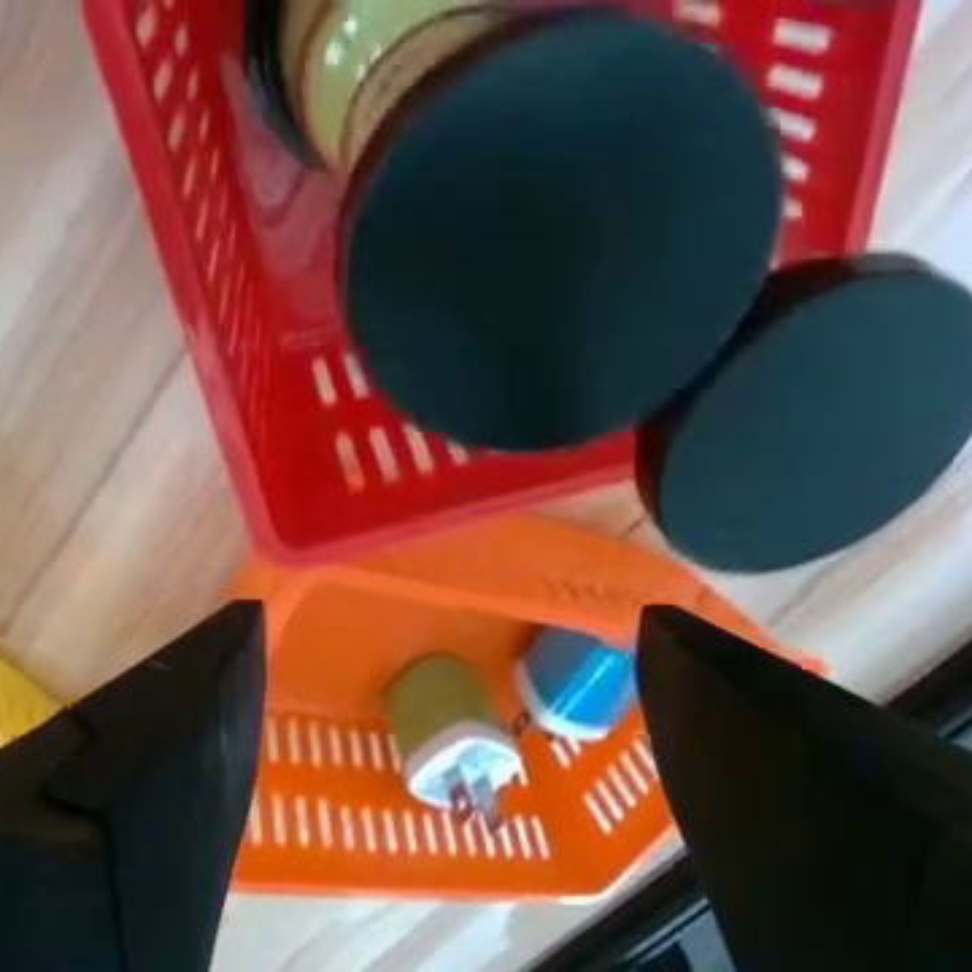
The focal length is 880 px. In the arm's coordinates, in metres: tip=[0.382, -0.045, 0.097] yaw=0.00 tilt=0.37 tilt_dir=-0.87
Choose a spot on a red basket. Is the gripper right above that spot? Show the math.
Red basket: at (236, 352)
Spot straight below the gripper: (302, 291)
Offset right in the picture ≈ -0.018 m
Offset up in the picture ≈ 0.009 m, ignoring height (the point only appears below the landing spot because of the viewpoint)
Picture right, in the arm's axes = (cos(yaw), sin(yaw)) = (cos(0.00), sin(0.00)) = (1.000, 0.000)
Picture up, in the arm's axes = (-sin(yaw), cos(yaw)) = (0.000, 1.000)
Move = offset right · picture right + offset up · picture up = -0.018 · (1.000, 0.000) + 0.009 · (0.000, 1.000) = (-0.018, 0.009) m
New position = tip + move = (0.382, -0.045) + (-0.018, 0.009) = (0.364, -0.036) m
Length of the move = √((-0.018)² + 0.009²) = 0.02012 m
Lined up (within 0.02 m)? 0.02012 ≥ 0.02, so no
